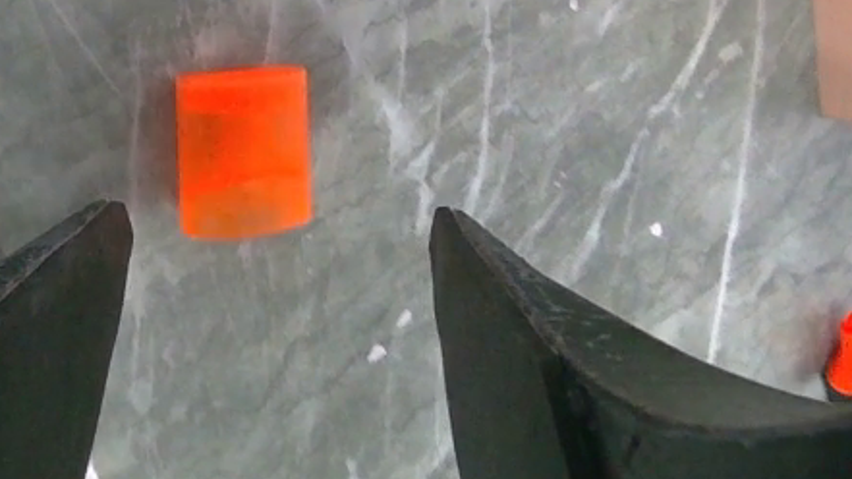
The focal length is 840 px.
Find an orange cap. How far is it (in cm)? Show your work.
Position in the image: (244, 107)
Edge pixels: (239, 71), (246, 239)
Apparent size = sqrt((246 - 239)^2 + (239 - 71)^2) = 168 px
Actual size: about 3.3 cm
Depth = focal length * actual size / apparent size = 840 * 3.3 / 168 = 16.5 cm
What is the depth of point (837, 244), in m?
0.280
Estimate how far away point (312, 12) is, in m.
0.173
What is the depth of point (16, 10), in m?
0.147
